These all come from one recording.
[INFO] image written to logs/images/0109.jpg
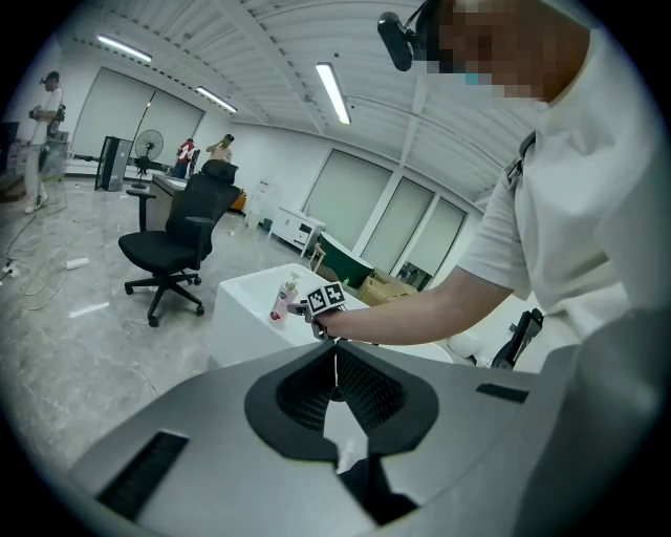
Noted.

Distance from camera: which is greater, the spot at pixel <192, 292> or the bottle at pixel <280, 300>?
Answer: The spot at pixel <192, 292> is more distant.
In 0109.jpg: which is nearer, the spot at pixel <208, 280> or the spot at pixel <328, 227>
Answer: I'd say the spot at pixel <208, 280>.
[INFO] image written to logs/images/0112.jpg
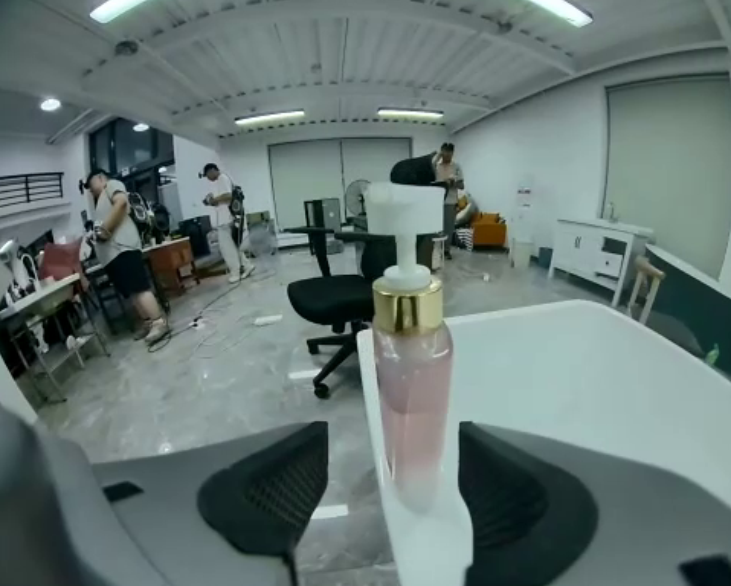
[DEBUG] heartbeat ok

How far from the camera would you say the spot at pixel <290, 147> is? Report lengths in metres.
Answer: 4.99 m.
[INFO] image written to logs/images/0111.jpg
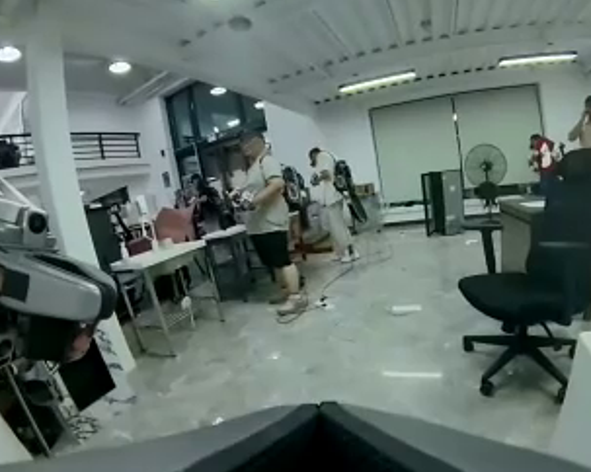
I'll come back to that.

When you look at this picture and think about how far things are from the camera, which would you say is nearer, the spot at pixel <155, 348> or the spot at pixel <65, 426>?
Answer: The spot at pixel <65, 426>, it seems.
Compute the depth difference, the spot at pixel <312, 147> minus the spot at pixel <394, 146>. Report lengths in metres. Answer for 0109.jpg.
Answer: Just about 0.71 m.
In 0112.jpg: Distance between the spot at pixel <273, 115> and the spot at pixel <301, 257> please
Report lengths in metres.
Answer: It comes to 2.64 m.
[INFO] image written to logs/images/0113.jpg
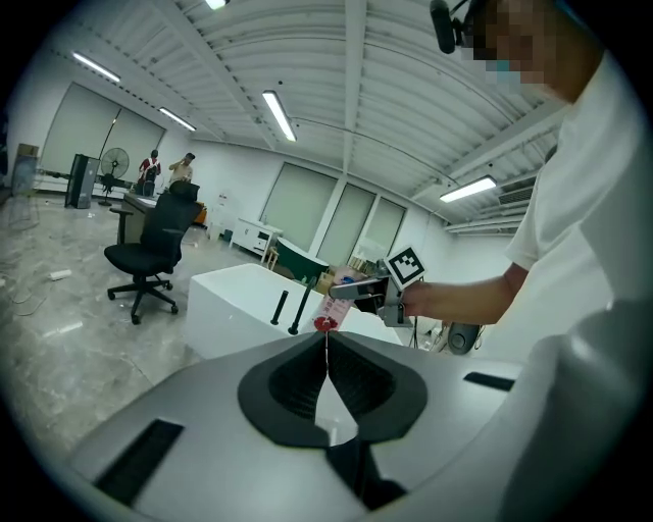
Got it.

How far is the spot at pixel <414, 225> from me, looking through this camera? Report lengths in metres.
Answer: I'd estimate 3.54 m.
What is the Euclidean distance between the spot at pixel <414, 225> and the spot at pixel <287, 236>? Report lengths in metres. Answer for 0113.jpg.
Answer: ~3.26 m
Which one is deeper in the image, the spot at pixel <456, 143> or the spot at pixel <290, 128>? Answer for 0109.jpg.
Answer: The spot at pixel <290, 128> sits farther back.
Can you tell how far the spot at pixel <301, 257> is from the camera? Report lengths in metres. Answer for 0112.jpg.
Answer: The depth is 4.51 m.
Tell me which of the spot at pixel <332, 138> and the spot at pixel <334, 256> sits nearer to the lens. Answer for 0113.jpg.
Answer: The spot at pixel <332, 138> is closer.
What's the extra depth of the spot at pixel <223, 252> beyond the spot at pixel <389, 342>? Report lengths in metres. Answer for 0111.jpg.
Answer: Around 1.74 m, I think.
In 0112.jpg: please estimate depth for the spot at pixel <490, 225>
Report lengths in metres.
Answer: 3.84 m from the camera.
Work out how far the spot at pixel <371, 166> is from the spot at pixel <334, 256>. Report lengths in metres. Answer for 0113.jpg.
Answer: approx 2.28 m
